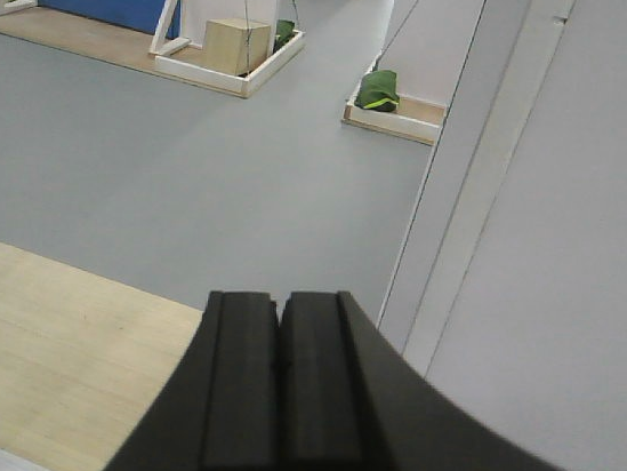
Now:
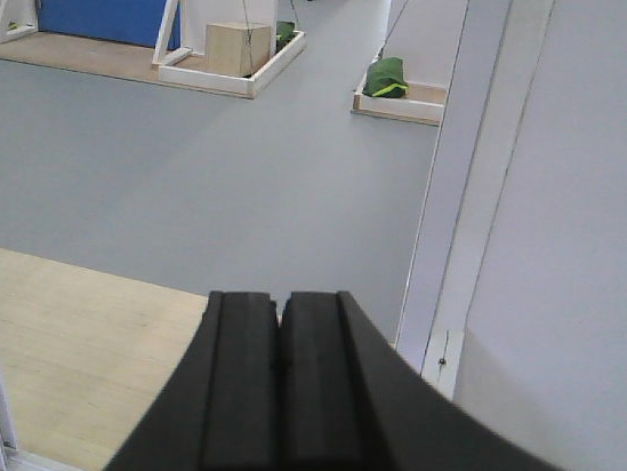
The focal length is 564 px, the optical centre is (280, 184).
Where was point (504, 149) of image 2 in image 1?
[466, 252]
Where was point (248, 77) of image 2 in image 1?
[243, 76]
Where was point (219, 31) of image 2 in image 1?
[219, 28]
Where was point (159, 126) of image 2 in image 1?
[151, 119]
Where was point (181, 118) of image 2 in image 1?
[173, 112]
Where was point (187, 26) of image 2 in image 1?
[188, 16]
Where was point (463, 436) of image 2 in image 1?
on the gripper
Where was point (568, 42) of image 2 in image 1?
[530, 172]
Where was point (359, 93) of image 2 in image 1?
[351, 103]
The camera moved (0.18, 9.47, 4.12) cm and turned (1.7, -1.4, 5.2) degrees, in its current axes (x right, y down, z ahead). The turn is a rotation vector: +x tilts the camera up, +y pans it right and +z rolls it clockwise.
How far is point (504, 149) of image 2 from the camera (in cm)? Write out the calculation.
Same point in image 1: (466, 252)
Lens distortion: small
Corrected for the turn = (466, 252) rotated by (-1.7, 1.4, -5.2) degrees = (488, 252)
Parallax in y = 252 − 149 = 103 px
Pixels from centre = 252 − 184 = 68 px
Depth = (focal length × move down − pixels from centre × move ahead) / parallax = (564 × 9.47 − 68 × 4.12) / 103 = (5341.08 − 280.16) / 103 = 5060.92 / 103 = 49.1 cm
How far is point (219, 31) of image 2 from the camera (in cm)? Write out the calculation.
Same point in image 1: (219, 28)
Lens distortion: small
Corrected for the turn = (219, 28) rotated by (-1.7, 1.4, -5.2) degrees = (220, 52)
Parallax in y = 52 − 31 = 21 px
Pixels from centre = 52 − 184 = -132 px
Depth = (focal length × move down − pixels from centre × move ahead) / parallax = (564 × 9.47 − (-132) × 4.12) / 21 = (5341.08 − (-543.84)) / 21 = 5884.92 / 21 = 280.2 cm
